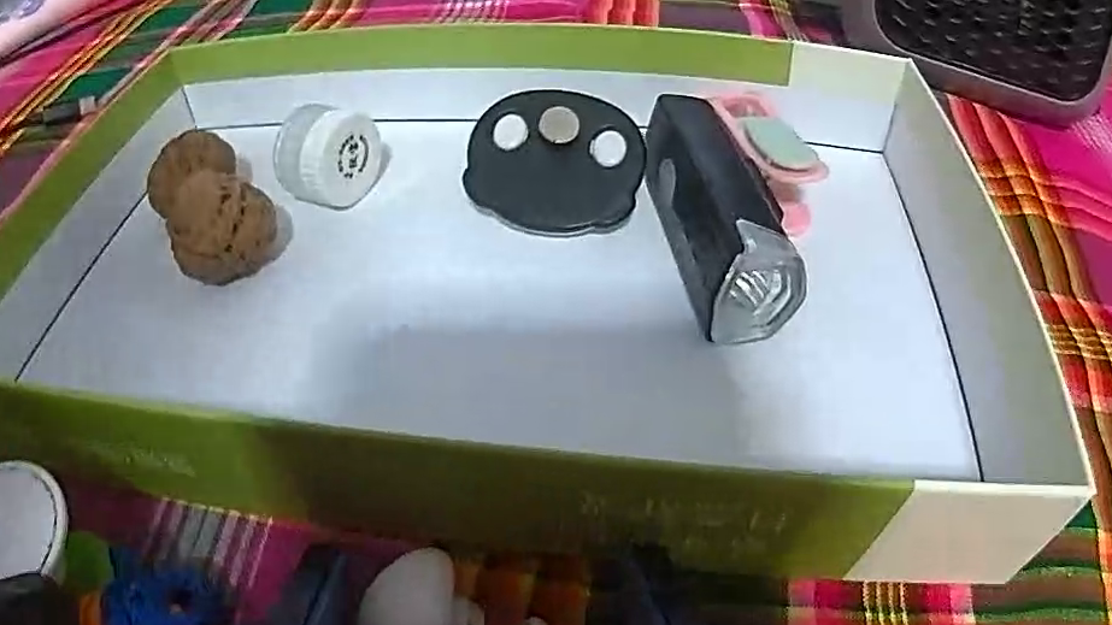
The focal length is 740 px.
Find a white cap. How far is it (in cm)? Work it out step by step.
Pixel: (331, 153)
Edge pixels: (316, 205), (343, 108)
Apparent span = √((343 - 316)² + (205 - 108)²) = 101 px
Real span ≈ 2.7 cm
Distance from the camera = focal length × real span / apparent span = 740 × 2.7 / 101 = 19.8 cm
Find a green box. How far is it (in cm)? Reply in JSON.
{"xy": [486, 488], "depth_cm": 11.5}
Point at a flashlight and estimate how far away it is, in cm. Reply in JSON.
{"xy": [727, 223], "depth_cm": 14.6}
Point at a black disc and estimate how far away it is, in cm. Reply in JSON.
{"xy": [554, 163], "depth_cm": 18.1}
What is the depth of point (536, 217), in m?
0.179
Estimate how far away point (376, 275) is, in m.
0.185
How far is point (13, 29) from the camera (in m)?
0.344
